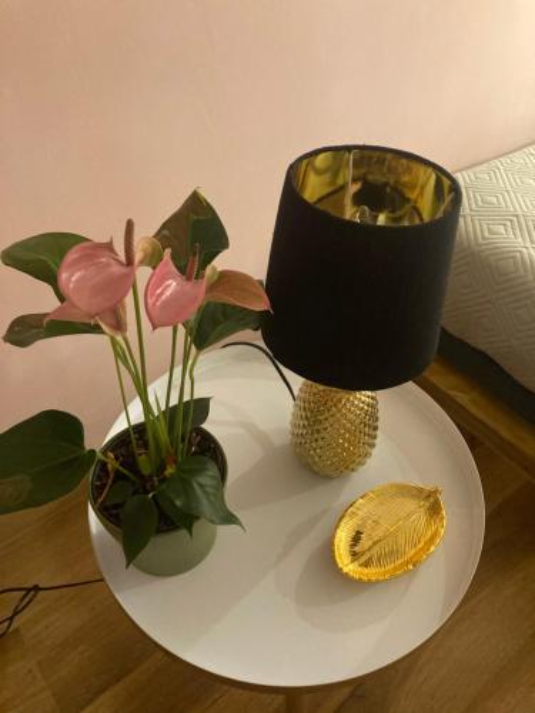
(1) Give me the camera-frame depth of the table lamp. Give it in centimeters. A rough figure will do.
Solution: about 81cm
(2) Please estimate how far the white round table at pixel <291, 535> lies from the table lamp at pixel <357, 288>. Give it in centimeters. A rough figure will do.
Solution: about 29cm
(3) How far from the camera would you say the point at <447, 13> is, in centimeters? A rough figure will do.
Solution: about 135cm
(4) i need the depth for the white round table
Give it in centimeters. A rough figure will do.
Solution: about 96cm
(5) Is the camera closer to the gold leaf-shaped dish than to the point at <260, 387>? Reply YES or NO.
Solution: YES
